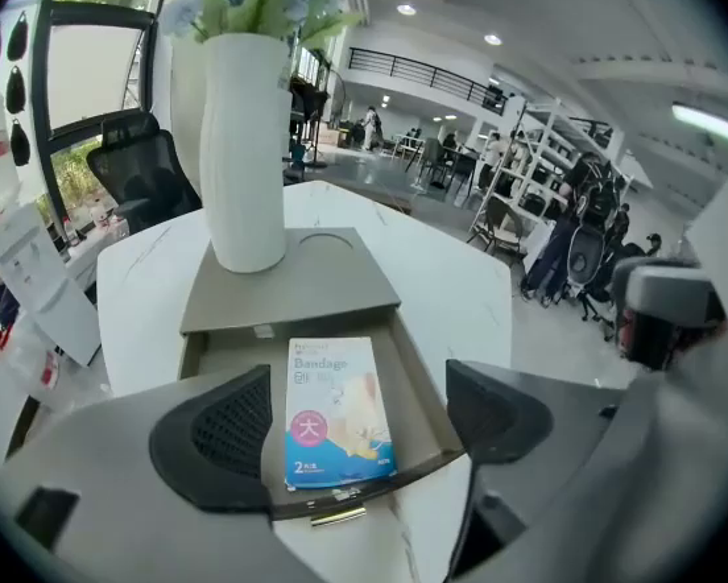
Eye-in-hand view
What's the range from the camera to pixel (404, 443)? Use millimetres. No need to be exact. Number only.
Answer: 162
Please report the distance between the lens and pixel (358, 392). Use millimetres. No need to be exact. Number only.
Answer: 179
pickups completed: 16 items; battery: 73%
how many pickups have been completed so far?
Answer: 16 items
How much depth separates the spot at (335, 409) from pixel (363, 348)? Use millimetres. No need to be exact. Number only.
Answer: 48
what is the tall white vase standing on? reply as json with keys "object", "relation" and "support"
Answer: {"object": "tall white vase", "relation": "on", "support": "lid of the grey-brown box"}
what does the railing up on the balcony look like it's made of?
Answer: dark metal
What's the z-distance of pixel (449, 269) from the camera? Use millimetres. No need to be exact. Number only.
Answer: 403
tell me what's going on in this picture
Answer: a gripper is reaching around a bandage box in an open drawer-like box on a white table, with a vase on top and a big room with people and chairs behind.
